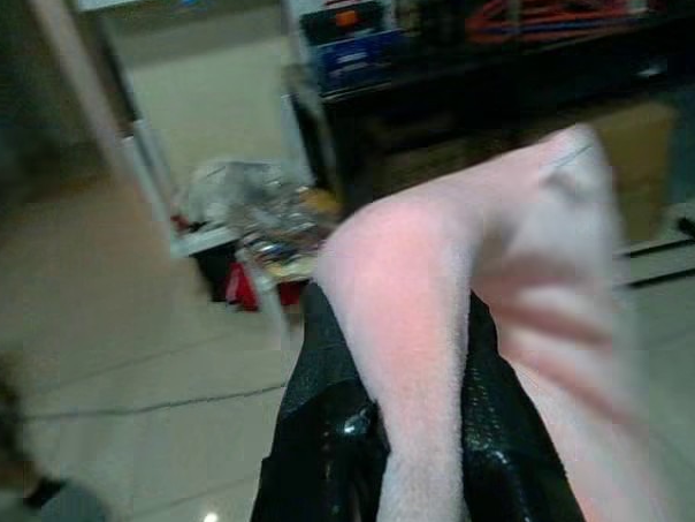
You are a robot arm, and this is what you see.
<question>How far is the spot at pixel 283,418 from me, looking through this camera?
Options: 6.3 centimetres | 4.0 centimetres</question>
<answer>6.3 centimetres</answer>
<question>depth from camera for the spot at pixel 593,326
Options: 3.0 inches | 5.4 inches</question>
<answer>5.4 inches</answer>
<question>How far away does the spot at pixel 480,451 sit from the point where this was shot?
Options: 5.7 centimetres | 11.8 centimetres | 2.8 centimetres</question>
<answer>5.7 centimetres</answer>
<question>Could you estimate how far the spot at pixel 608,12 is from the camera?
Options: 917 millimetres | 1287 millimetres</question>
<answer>917 millimetres</answer>
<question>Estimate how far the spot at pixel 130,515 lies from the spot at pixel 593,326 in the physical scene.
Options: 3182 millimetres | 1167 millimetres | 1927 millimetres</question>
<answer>1167 millimetres</answer>
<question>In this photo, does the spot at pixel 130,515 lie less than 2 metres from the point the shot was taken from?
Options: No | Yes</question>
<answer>Yes</answer>
